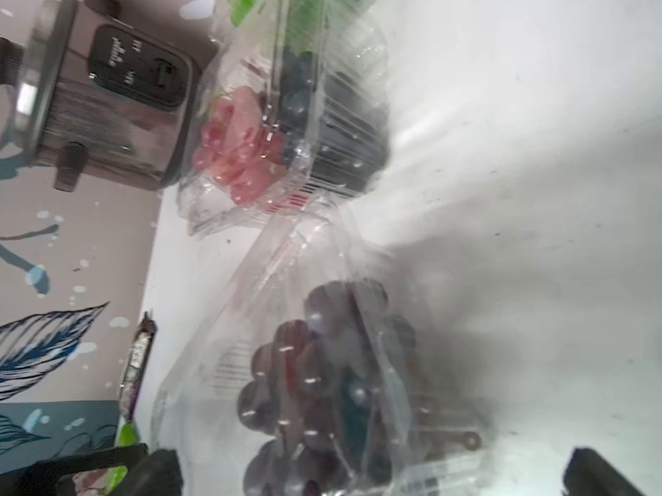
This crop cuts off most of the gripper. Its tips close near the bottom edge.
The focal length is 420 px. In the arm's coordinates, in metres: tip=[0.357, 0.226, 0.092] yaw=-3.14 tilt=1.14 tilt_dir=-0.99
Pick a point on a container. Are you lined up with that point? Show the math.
Container: pixel (287, 138)
Spot straight below the gripper: (553, 458)
Error right in the picture ≈ -0.095 m
Error up in the picture ≈ 0.143 m
Picture right, in the arm's axes = (cos(yaw), sin(yaw)) = (cos(-3.14), sin(-3.14)) = (-1.000, -0.002)
Picture up, in the arm's axes = (-sin(yaw), cos(yaw)) = (0.002, -1.000)
Move = error right · picture right + error up · picture up = -0.095 · (-1.000, -0.002) + 0.143 · (0.002, -1.000) = (0.095, -0.143) m
New position = tip + move = (0.357, 0.226) + (0.095, -0.143) = (0.452, 0.083) m
Distance to move = √(0.095² + (-0.143)²) = 0.172 m
Lined up (within 0.02 m)? 0.172 ≥ 0.02, so no
